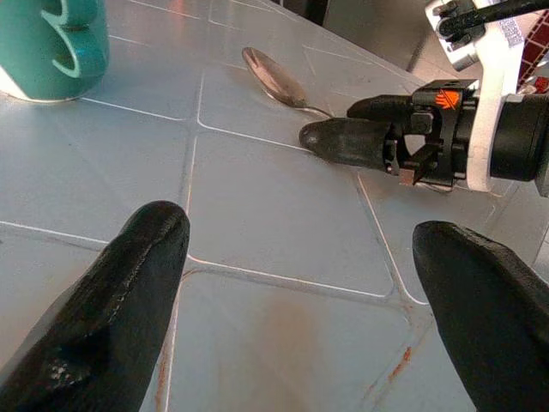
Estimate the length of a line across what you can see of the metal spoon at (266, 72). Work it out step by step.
True span ≈ 7.4 cm
Opposite edges: (242, 50), (307, 111)
Span in the image = √((307 - 242)² + (111 - 50)²) = 89 px
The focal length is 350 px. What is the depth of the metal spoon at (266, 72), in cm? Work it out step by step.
Depth = focal length · true span / span in the image = 350 · 7.4 / 89 = 29.1 cm
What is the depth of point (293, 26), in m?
0.449
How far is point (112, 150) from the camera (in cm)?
19.6
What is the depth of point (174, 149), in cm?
20.9
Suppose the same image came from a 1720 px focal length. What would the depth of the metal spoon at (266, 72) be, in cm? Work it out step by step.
Depth = focal length · true span / span in the image = 1720 · 7.4 / 89 = 143.0 cm
